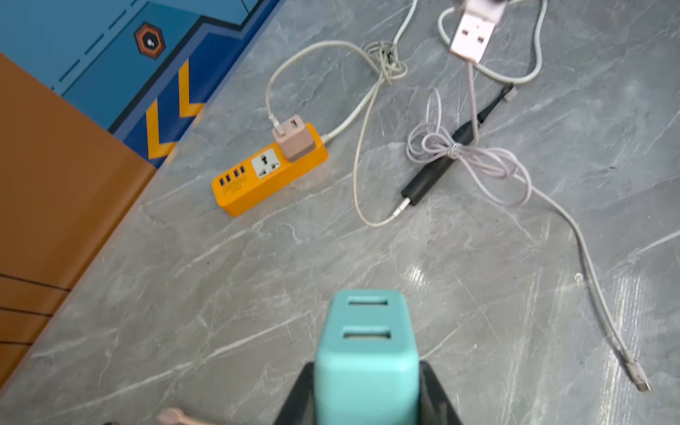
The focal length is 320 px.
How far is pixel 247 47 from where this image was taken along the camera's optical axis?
2.019 feet

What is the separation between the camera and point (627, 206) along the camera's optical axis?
330 millimetres

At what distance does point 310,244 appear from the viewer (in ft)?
1.356

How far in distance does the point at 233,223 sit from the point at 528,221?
37.8cm

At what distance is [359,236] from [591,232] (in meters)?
0.263

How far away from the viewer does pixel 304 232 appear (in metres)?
0.422

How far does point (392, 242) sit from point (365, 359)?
0.315 meters

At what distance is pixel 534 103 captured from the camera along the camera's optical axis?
0.409 m

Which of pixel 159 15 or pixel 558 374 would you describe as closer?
pixel 558 374

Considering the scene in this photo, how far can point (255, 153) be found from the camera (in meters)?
0.498

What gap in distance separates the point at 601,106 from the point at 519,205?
177 mm

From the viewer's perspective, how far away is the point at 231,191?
0.439 meters

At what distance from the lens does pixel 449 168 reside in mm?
404

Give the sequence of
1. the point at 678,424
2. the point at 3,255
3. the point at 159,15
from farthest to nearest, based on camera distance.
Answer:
the point at 159,15 > the point at 3,255 > the point at 678,424

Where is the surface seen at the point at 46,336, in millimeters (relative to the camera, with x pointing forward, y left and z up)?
(461, 380, -150)

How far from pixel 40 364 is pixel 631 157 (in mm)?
767

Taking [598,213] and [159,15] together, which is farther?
[159,15]

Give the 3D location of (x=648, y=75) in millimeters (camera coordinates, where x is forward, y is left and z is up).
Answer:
(380, -409, 170)

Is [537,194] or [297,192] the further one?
[297,192]

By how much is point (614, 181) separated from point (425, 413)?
406mm

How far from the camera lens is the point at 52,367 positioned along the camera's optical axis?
0.440 m

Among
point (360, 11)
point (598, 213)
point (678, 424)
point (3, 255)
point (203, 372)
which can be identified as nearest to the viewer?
point (678, 424)

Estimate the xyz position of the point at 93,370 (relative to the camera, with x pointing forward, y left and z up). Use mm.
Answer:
(423, 295, -178)
